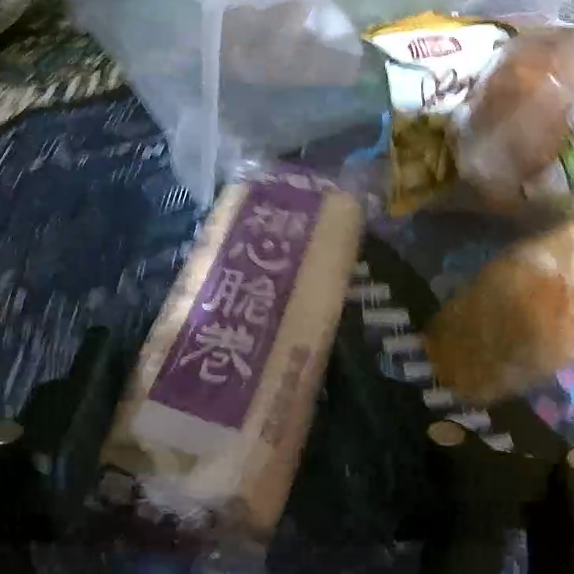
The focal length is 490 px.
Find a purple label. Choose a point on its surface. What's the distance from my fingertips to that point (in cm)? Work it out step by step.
Where the fingertips would meet: at (225, 342), depth ≈ 13.1 cm
Purple label: at (211, 373), depth ≈ 9.5 cm
Forward = object depth - fingertip depth = 9.5 - 13.1 = -3.6 cm
Right of the fingertips ≈ -0.3 cm
Down from the fingertips ≈ -0.3 cm
Straight-line distance = sqrt(forward^2 + right^2 + down^2) = sqrt((-3.6)^2 + (-0.3)^2 + (-0.3)^2) = 3.6 cm
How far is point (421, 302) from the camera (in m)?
0.137
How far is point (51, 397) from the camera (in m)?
0.082
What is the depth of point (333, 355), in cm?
10.2
